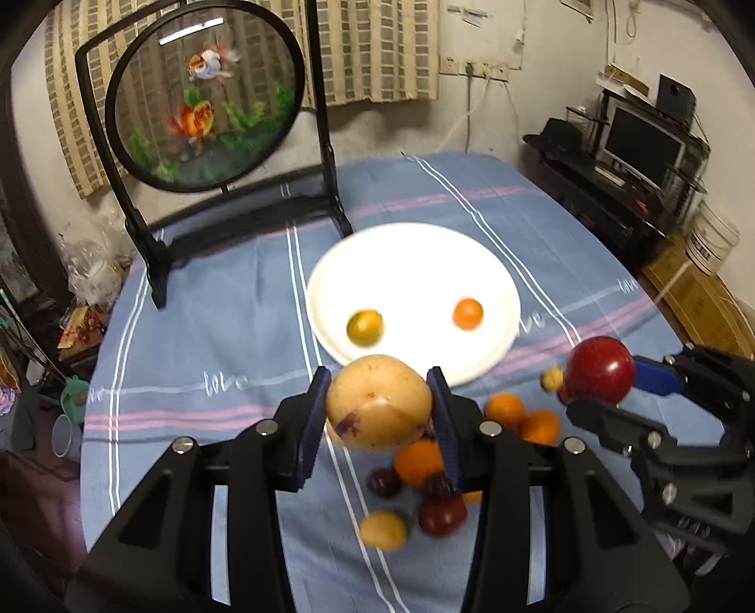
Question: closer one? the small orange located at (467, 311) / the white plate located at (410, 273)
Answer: The small orange

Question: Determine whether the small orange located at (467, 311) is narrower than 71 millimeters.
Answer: Yes

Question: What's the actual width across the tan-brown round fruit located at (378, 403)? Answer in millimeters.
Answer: 39 millimeters

